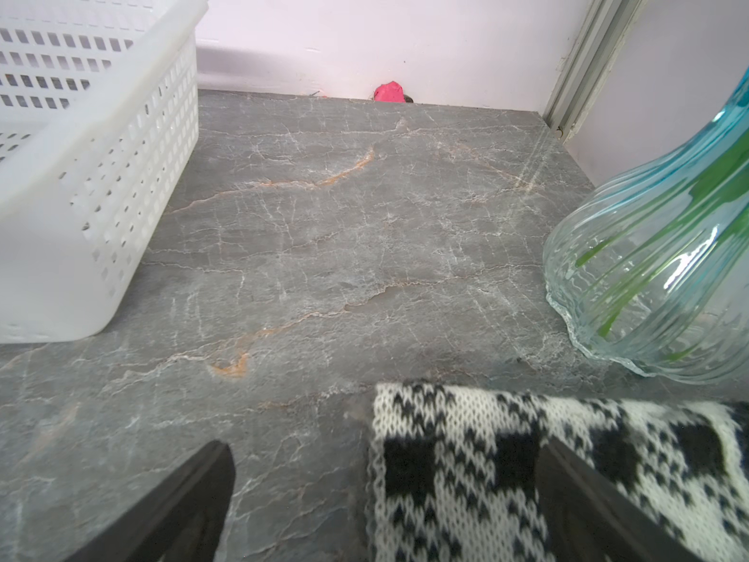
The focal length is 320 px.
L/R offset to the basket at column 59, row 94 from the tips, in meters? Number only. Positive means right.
-0.263
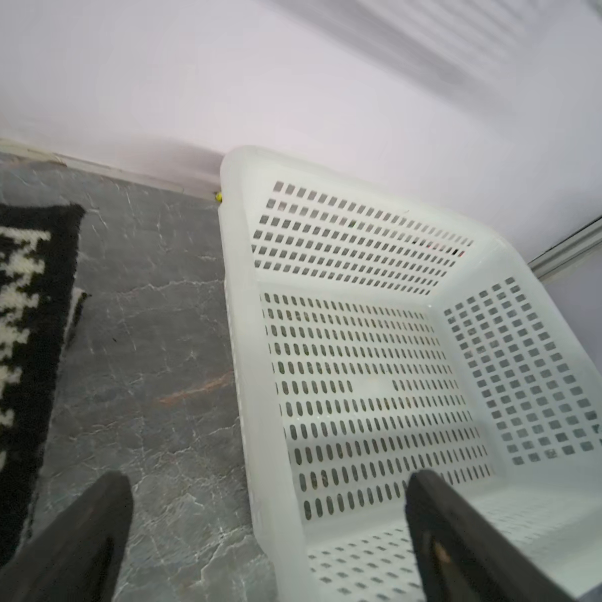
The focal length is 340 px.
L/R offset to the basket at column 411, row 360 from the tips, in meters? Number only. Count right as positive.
+0.155
